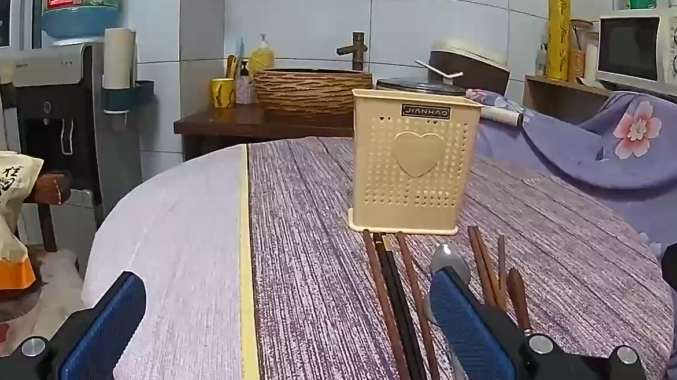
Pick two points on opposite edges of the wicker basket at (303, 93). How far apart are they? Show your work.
Real size ≈ 13.6 cm
Opposite edges: (313, 69), (313, 116)
Apparent size = 116 - 69 = 47 px
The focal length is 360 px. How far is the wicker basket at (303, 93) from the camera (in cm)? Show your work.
Depth = focal length · real size / apparent size = 360 · 13.6 / 47 = 104.2 cm
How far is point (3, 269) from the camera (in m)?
0.352
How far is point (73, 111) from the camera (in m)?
0.835
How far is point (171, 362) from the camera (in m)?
0.207
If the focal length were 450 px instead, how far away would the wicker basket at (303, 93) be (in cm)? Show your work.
Depth = focal length · real size / apparent size = 450 · 13.6 / 47 = 130.2 cm
